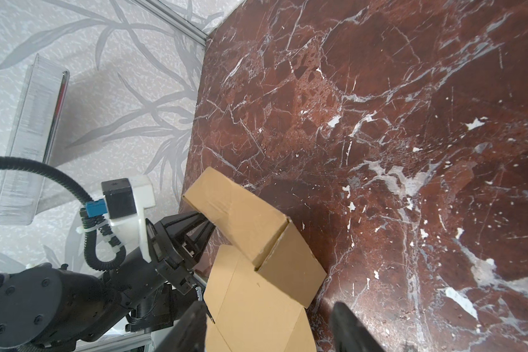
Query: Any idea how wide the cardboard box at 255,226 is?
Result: Approx. 53 millimeters.
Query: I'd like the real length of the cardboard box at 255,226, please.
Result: Approx. 209 millimeters.
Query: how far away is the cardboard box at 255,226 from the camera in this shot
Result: Approx. 211 millimeters.
